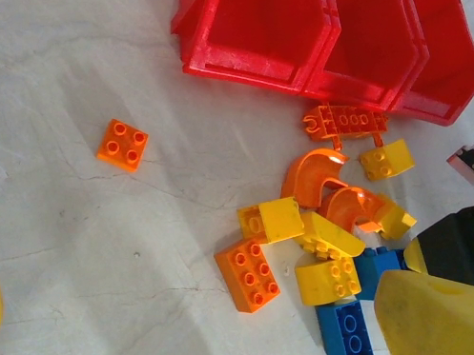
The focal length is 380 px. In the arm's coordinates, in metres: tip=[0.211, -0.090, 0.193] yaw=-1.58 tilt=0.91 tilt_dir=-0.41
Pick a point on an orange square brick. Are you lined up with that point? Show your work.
Orange square brick: at (123, 145)
Going straight down, the gripper lands at: (62, 293)
Gap right in the image ~ 0.032 m
Gap up in the image ~ 0.103 m
Image right, in the arm's axes = (cos(yaw), sin(yaw)) = (cos(-1.58), sin(-1.58)) = (-0.009, -1.000)
Image up, in the arm's axes = (-sin(yaw), cos(yaw)) = (1.000, -0.009)
Move = gap right * image right + gap up * image up = 0.032 * (-0.009, -1.000) + 0.103 * (1.000, -0.009) = (0.103, -0.033) m
Goal = tip + move = (0.211, -0.090) + (0.103, -0.033) = (0.314, -0.123) m
Length of the move = sqrt(0.103**2 + (-0.033)**2) = 0.108 m
Lined up (within 0.02 m)? 0.108 >= 0.02, so no
